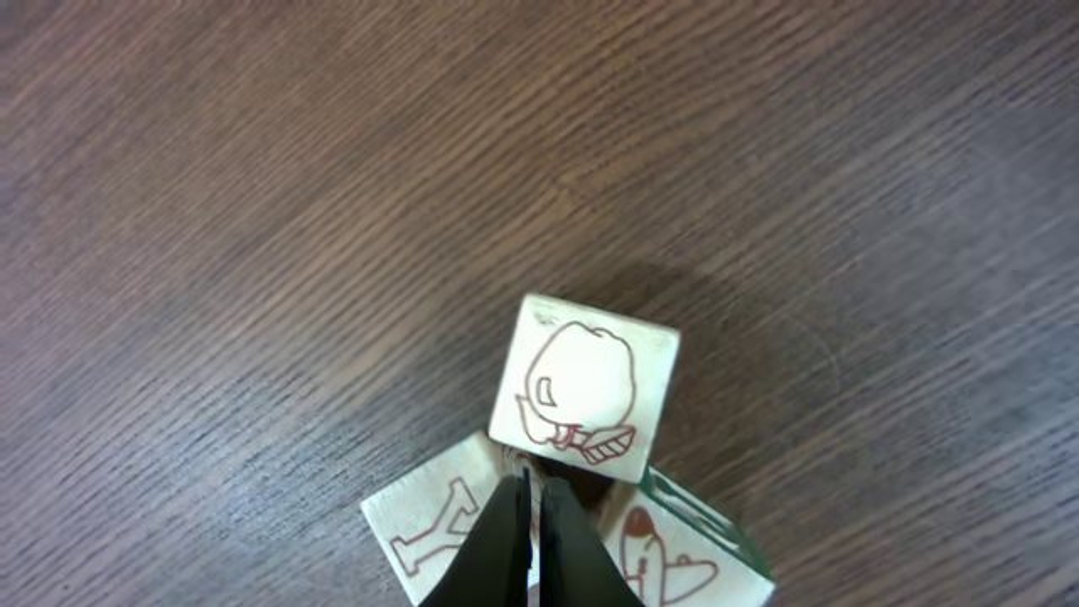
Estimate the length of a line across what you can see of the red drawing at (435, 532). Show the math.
True span ≈ 2.0 cm
Endpoints: (402, 567), (472, 496)
Span in pixels = √((472 − 402)² + (567 − 496)²) = 100 px
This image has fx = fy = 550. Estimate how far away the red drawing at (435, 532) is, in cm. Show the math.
Depth = focal length × true span ÷ span in pixels = 550 × 2.0 ÷ 100 = 11.0 cm
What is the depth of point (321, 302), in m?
0.144
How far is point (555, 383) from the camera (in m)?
0.103
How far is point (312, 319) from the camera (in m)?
0.144
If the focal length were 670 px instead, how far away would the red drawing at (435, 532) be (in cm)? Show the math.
Depth = focal length × true span ÷ span in pixels = 670 × 2.0 ÷ 100 = 13.4 cm
